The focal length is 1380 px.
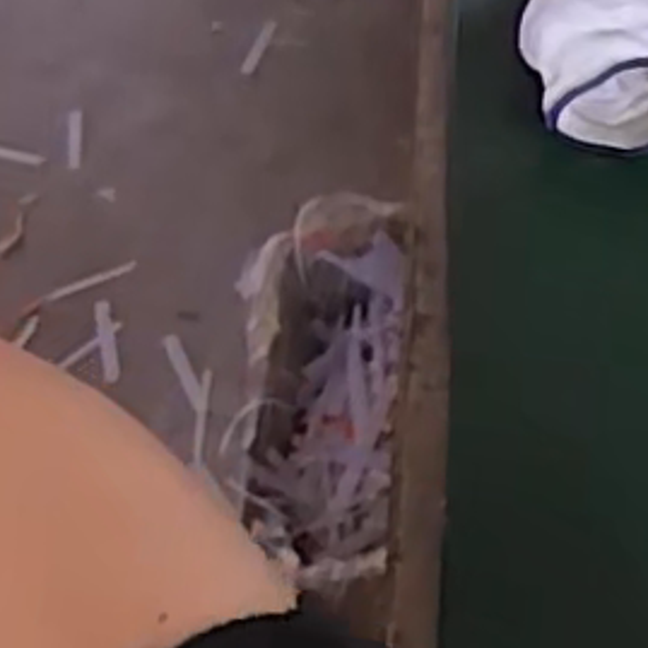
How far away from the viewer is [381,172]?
1603 millimetres

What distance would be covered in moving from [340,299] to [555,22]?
2.487 ft

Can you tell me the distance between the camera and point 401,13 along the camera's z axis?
6.283 ft

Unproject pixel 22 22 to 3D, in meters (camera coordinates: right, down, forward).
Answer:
(-0.443, -0.441, 1.993)

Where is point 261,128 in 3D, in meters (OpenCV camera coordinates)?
(-0.079, -0.244, 1.708)

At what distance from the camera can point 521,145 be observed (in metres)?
0.592

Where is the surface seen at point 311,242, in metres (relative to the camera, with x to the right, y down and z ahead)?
(-0.011, -0.078, 1.298)

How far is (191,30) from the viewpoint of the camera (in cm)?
197.2

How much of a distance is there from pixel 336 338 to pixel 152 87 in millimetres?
679

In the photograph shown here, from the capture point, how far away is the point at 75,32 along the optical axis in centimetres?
195.5

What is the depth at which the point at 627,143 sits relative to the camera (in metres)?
0.558

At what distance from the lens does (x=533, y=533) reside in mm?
446

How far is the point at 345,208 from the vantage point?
4.278ft

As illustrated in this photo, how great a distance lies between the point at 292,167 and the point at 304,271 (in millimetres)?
363

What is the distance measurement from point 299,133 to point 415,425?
1.225 m

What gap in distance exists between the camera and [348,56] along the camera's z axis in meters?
1.824

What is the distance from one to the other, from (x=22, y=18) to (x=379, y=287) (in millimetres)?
957

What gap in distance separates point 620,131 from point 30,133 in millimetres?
1352
